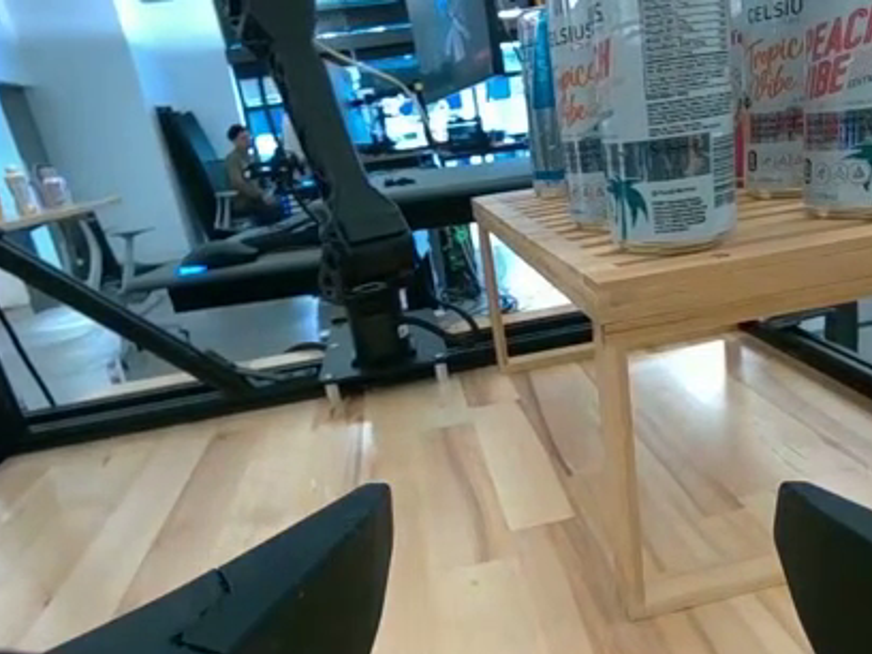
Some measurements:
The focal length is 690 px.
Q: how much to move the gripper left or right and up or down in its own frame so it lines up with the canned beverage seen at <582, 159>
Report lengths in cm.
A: Right 2.0 cm / up 4.1 cm
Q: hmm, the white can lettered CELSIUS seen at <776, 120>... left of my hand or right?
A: Right
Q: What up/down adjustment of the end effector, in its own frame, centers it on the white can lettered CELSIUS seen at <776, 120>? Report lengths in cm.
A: Up 6.1 cm
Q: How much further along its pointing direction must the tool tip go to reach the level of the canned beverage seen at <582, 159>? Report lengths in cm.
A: 28.9 cm
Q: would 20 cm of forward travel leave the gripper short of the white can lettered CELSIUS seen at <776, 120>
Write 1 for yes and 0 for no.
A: 1
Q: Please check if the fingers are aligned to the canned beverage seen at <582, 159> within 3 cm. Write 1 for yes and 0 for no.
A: 0
